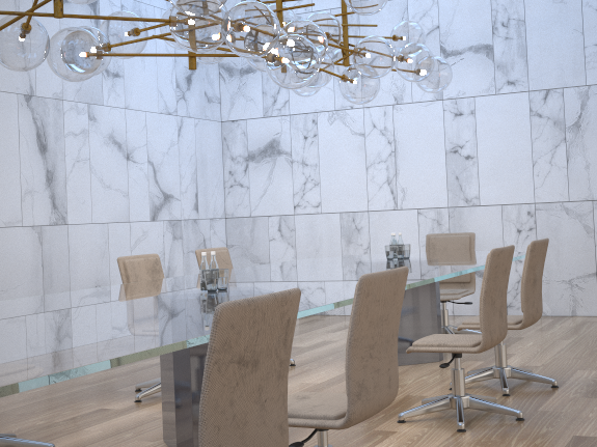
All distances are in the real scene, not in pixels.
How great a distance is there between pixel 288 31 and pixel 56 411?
3051 mm

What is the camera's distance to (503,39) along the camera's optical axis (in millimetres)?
10236

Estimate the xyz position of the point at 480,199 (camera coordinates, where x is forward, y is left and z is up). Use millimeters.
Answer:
(10410, -2068, 272)

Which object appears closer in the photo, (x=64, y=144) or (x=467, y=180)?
(x=64, y=144)

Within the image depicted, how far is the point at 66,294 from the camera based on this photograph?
540 cm

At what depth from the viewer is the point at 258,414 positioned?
277cm

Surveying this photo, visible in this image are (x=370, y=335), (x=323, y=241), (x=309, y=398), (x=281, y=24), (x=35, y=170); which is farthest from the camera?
(x=323, y=241)

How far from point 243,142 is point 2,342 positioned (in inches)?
343

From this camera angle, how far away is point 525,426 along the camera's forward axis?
5103mm

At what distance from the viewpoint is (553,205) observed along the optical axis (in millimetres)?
10035

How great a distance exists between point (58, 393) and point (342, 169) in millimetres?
5217

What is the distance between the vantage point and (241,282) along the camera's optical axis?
5.65m

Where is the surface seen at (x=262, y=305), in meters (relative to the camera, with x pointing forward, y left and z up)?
(2.69, 0.10, -0.24)

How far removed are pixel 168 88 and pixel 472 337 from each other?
645 cm

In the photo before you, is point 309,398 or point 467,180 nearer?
point 309,398

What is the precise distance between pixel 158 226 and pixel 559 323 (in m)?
4.56

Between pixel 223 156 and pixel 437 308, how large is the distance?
204 inches

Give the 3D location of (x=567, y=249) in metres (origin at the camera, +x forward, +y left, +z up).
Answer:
(9.99, -2.94, -0.28)

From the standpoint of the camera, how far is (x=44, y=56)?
14.9 feet

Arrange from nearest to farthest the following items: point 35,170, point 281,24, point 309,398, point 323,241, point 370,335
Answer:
point 370,335 < point 309,398 < point 281,24 < point 35,170 < point 323,241

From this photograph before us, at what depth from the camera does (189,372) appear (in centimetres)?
479

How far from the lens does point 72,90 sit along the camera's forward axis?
30.8ft

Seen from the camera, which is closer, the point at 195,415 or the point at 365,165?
the point at 195,415
